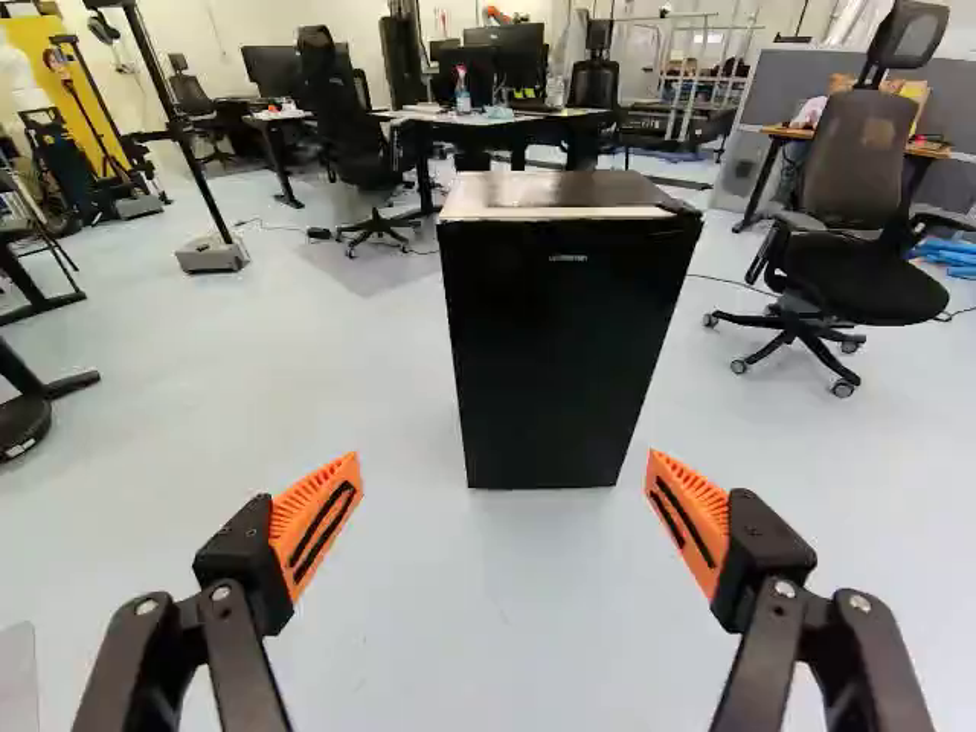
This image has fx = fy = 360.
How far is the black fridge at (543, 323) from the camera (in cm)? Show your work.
Physical size ≈ 45.7 cm
Opposite edges: (448, 326), (669, 320)
Apparent size = sqrt((669 - 448)^2 + (326 - 320)^2) = 221 px
Depth = focal length * physical size / apparent size = 360 * 45.7 / 221 = 74.4 cm
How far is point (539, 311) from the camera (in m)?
0.737
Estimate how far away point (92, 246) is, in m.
2.918
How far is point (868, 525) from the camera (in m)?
1.024
